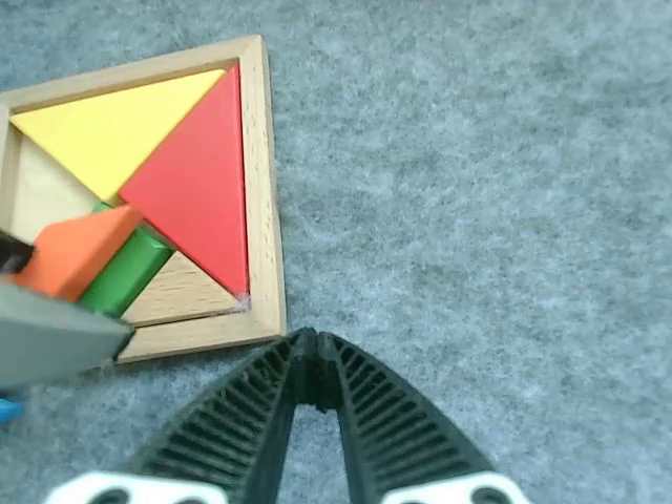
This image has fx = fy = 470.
i need the depth for the tray at (257, 189)
No need to be exact. Tell me briefly. Answer: Looks like 161 mm.
Point (342, 23) and point (648, 129): which one is nearer to the camera? Tell me briefly. Answer: Going with point (648, 129).
I need to know: is point (142, 29) nearer the camera than point (212, 279) is? Answer: no
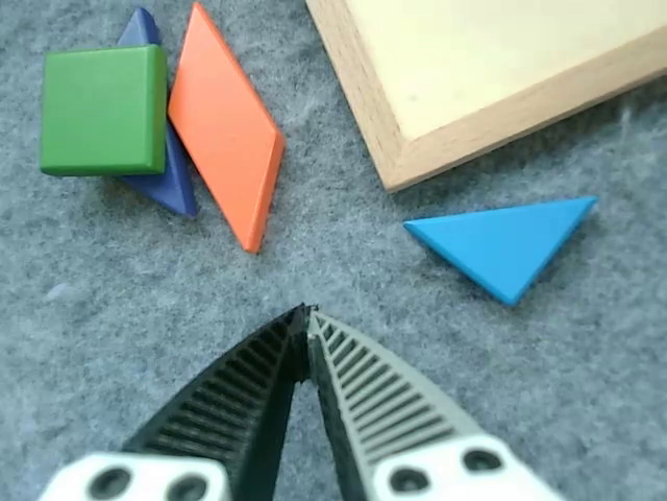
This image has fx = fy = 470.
i need the depth for the orange parallelogram at (224, 125)
No need to be exact. Tell me briefly. Answer: Looks like 129 mm.
I need to know: is point (246, 370) nearer the camera than point (440, 187) is? Answer: yes
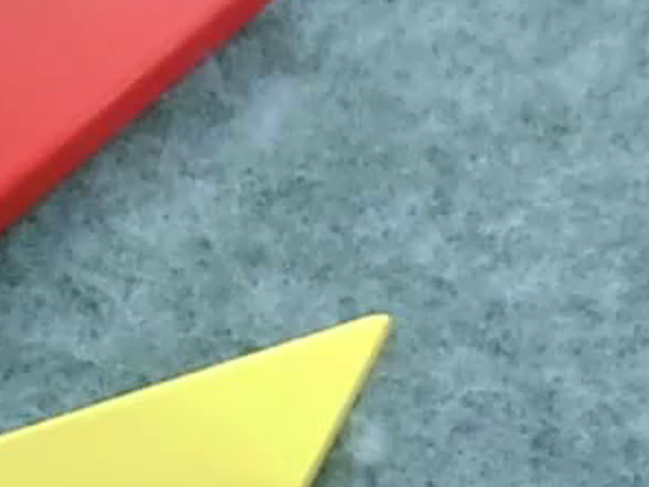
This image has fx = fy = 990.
i need the depth for point (202, 62)
No need to be exact. Tell me briefly. Answer: Looks like 147 mm.
